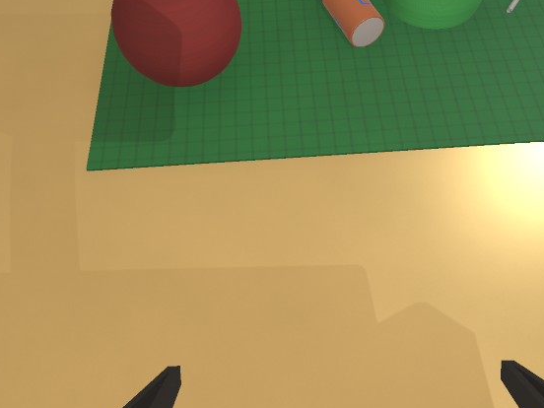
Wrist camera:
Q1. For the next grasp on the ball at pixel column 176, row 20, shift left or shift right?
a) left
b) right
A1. a) left

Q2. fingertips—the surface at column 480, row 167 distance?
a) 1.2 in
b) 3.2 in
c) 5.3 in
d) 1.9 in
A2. c) 5.3 in

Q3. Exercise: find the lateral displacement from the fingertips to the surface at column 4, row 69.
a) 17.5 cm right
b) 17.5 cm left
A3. b) 17.5 cm left

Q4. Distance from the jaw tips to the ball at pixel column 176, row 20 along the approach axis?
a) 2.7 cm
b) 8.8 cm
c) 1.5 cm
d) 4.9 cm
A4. b) 8.8 cm

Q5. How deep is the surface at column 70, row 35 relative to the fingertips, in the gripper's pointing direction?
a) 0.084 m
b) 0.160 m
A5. b) 0.160 m

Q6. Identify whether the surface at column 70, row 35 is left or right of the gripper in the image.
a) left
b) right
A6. a) left

